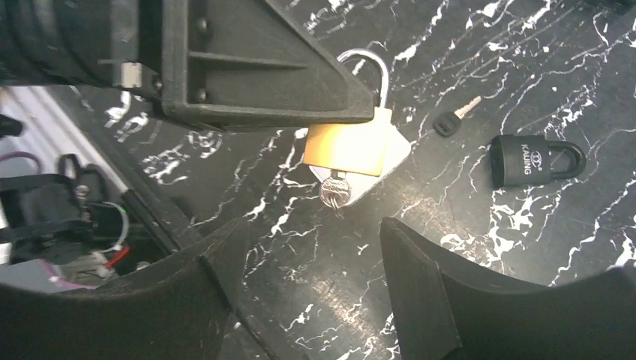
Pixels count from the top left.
- What distance separates the key near column 447, row 124 from the camera in m? Reply in plain English.
- Somewhere near 0.375 m.
- What distance separates the padlock near column 520, row 153 from the camera in m? Reply in plain English.
- Somewhere near 0.334 m.
- Would you need to slide right to line up with the key near column 447, row 124? Answer yes or no.
- Yes.
- Must the jaws be moved left so they line up with the padlock near column 520, row 153? Answer yes or no.
- No.
